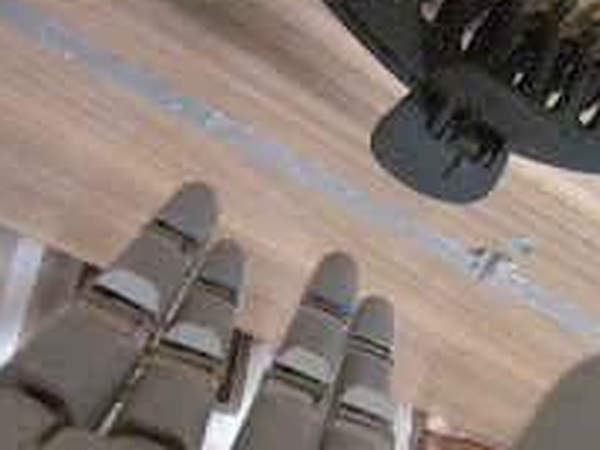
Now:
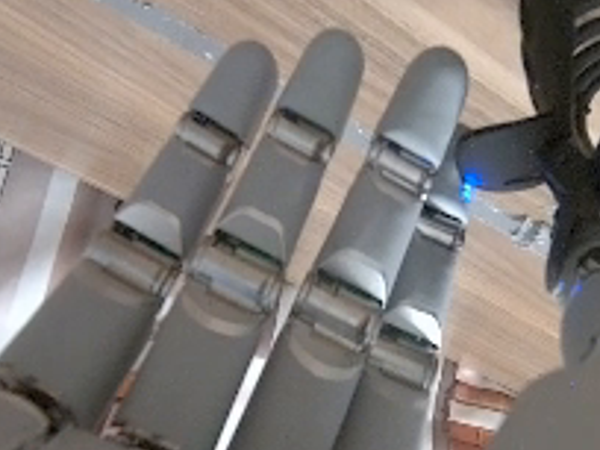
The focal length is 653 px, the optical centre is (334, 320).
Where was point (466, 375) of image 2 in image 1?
[436, 424]
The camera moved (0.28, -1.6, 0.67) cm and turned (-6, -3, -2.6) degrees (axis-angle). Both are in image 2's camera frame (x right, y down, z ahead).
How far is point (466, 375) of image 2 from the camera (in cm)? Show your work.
Same point in image 1: (436, 424)
Lens distortion: small, but non-square pixels can throw off triangulation
Depth by eye: about 59.8 cm
